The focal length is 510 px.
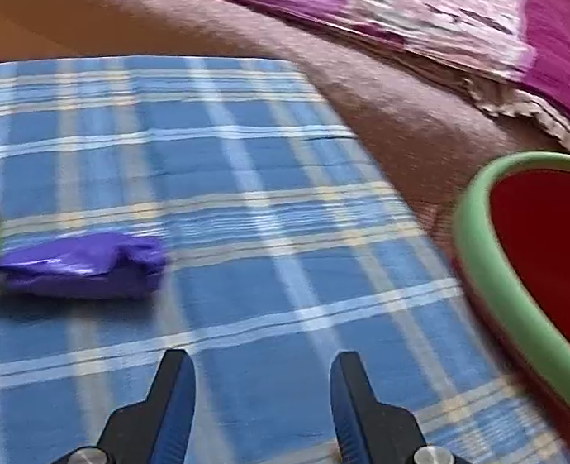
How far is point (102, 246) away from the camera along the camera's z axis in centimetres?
21.0

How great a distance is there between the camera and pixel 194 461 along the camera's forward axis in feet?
0.580

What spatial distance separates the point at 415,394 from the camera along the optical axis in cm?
22.2

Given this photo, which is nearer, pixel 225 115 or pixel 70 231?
pixel 70 231

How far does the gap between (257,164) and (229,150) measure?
0.070ft

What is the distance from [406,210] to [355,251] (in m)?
0.060

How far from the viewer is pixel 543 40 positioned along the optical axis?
89.0 centimetres

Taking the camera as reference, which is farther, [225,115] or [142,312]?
[225,115]

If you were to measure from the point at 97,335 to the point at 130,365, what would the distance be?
20 millimetres

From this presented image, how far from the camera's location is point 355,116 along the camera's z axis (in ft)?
2.332

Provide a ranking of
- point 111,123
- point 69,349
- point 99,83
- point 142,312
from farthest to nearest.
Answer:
point 99,83, point 111,123, point 142,312, point 69,349

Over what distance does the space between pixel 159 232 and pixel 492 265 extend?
177mm

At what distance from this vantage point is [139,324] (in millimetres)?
214

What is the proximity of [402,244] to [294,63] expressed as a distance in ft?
1.669

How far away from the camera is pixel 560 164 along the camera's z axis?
36.9 cm

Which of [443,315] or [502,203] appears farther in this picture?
[502,203]

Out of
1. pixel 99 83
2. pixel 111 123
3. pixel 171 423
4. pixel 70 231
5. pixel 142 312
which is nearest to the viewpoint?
pixel 171 423

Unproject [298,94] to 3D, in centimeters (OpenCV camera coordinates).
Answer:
(1.1, -11.1, 40.0)

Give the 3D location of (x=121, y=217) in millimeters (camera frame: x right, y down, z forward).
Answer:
(-86, -8, 258)

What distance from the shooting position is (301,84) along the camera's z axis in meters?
0.416

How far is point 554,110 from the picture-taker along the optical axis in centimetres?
63.1

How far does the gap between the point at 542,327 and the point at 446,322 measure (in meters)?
0.053

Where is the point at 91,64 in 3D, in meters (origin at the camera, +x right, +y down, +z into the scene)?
(-0.151, -0.131, 0.363)
